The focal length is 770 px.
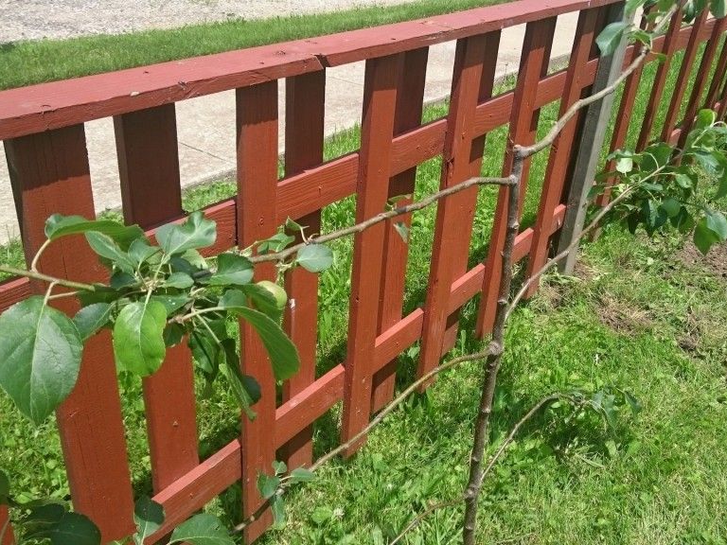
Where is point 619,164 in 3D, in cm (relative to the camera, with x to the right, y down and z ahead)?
(79, -34, 234)

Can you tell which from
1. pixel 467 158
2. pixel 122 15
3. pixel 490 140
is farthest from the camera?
pixel 122 15

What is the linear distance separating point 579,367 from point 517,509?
0.72 meters

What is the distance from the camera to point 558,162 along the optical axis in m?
2.86

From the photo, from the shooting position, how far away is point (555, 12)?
221 centimetres

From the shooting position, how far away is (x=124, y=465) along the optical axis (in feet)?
5.20

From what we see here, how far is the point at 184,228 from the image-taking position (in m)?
0.87

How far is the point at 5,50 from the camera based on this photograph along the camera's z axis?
19.1 ft

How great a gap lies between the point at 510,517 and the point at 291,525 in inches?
23.5

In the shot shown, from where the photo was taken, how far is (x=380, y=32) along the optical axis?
5.76 feet

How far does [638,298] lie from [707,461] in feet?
2.97

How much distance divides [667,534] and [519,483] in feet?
1.39

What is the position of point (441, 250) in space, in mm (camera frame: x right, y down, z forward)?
(236, -67, 2310)

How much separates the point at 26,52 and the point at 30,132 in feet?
17.4

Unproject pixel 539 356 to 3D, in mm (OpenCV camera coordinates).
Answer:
(622, 297, 2691)

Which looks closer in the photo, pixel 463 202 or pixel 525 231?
pixel 463 202

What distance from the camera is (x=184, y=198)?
361cm

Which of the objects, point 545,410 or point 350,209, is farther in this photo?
point 350,209

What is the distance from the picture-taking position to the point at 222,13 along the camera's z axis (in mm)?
7976

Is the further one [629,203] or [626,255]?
[626,255]

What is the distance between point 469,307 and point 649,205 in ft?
3.09

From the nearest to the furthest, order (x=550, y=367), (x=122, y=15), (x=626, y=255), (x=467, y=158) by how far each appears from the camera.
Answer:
(x=467, y=158)
(x=550, y=367)
(x=626, y=255)
(x=122, y=15)

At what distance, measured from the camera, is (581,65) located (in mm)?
2657
